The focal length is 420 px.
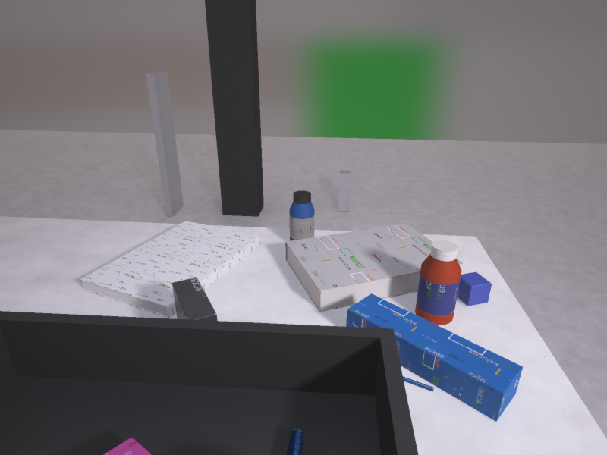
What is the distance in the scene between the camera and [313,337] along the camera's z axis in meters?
0.393

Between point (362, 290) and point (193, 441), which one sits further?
point (362, 290)

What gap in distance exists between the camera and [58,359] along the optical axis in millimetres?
427

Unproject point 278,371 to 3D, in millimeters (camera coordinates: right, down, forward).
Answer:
(-25, 143, 414)

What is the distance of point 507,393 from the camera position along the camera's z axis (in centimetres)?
39.0

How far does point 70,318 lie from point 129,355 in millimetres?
68

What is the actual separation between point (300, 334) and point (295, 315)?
0.494 ft

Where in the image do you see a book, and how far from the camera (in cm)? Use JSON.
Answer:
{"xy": [359, 265], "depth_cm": 59.7}

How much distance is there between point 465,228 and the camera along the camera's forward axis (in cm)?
250.6

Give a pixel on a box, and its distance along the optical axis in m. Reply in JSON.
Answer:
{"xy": [443, 356], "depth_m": 0.421}

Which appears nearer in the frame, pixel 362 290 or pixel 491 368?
pixel 491 368

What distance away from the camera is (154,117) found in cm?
240.1

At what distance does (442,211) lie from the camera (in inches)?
108.16

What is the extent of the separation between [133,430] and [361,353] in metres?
0.219

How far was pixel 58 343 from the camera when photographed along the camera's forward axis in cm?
41.9

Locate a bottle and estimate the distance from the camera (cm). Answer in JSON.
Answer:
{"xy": [438, 283], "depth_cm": 50.2}

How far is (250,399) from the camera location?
41.3 cm

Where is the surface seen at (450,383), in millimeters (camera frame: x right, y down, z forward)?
(146, 155, 418)

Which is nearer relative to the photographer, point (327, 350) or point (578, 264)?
point (327, 350)

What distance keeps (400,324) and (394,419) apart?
0.565ft
